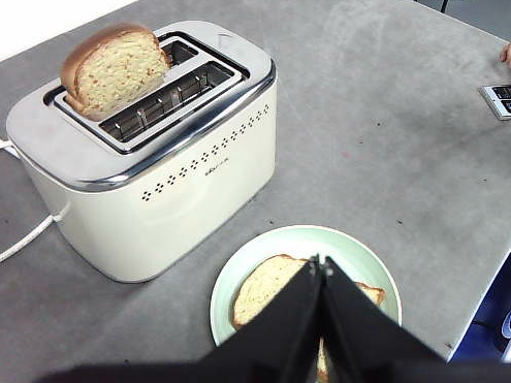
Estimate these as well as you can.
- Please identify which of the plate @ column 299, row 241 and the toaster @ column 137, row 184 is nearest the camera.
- The toaster.
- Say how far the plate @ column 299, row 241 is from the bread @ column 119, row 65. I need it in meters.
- 0.273 meters.
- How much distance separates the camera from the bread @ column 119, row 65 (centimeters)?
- 44.7 centimeters.
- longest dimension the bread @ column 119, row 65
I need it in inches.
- 4.0 inches.
